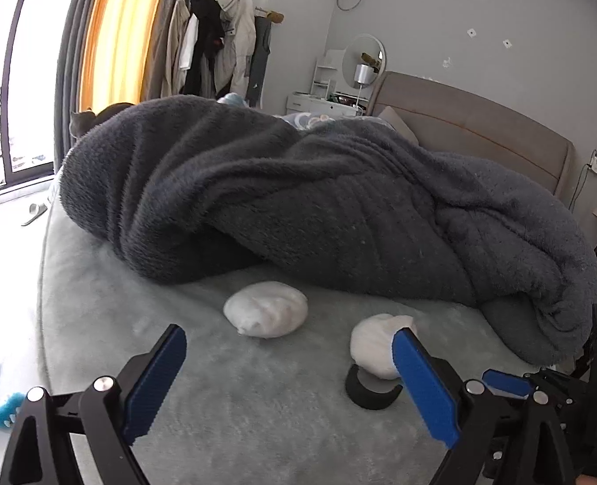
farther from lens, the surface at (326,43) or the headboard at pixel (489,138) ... the surface at (326,43)
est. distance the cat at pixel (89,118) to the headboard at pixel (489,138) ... 2088 mm
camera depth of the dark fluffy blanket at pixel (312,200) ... 284 mm
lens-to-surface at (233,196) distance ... 239 mm
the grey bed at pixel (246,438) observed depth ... 145 mm
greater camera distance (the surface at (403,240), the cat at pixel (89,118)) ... the cat at pixel (89,118)
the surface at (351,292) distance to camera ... 336 mm
